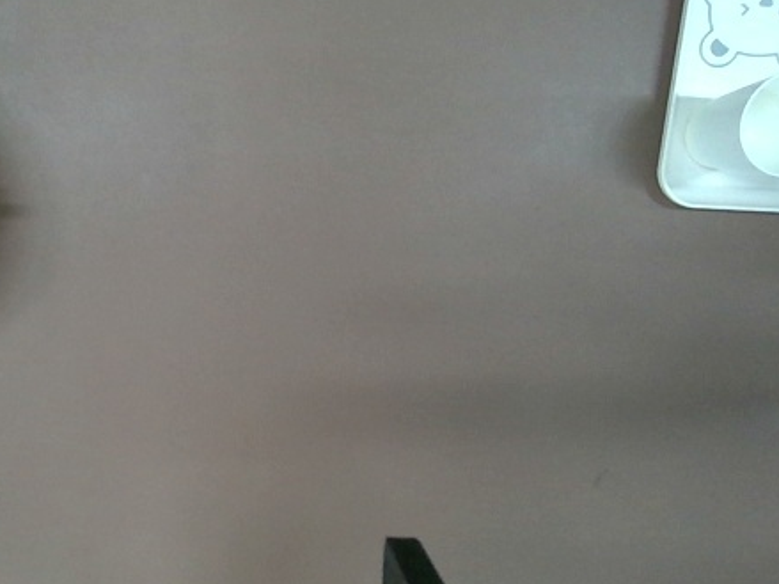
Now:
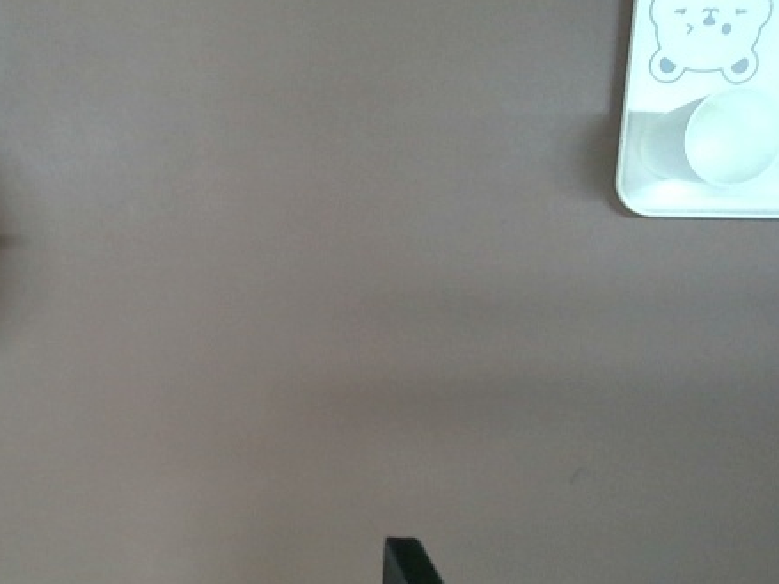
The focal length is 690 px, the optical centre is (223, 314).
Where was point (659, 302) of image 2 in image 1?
[696, 299]
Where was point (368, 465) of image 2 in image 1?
[383, 460]
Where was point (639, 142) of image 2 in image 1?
[685, 130]
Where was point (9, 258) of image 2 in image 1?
[15, 229]
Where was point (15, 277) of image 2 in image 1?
[20, 250]
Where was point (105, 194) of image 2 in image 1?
[118, 165]
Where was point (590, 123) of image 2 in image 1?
[633, 107]
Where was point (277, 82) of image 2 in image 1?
[305, 52]
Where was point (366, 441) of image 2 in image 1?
[382, 434]
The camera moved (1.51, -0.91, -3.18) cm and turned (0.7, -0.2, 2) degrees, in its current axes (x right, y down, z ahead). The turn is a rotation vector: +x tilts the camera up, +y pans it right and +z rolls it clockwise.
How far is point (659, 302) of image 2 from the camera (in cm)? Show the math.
Same point in image 1: (696, 299)
Lens distortion: small
Without the rotation = (696, 299) rotated by (-0.7, 0.2, -2) degrees = (699, 291)
Parallax in x = 699 - 659 = 40 px
Pixels from centre = 699 - 223 = 476 px
Depth = (focal length * move right - pixels from centre * move ahead) / parallax = (690 * 1.51 - 476 * (-3.18)) / 40 = (1041.9 - (-1513.68)) / 40 = 2555.58 / 40 = 63.9 cm
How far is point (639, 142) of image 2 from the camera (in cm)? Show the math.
Same point in image 1: (685, 130)
Lens distortion: small
Without the rotation = (685, 130) rotated by (-0.7, 0.2, -2) degrees = (680, 123)
Parallax in x = 680 - 639 = 41 px
Pixels from centre = 680 - 223 = 457 px
Depth = (focal length * move right - pixels from centre * move ahead) / parallax = (690 * 1.51 - 457 * (-3.18)) / 41 = (1041.9 - (-1453.26)) / 41 = 2495.16 / 41 = 60.9 cm
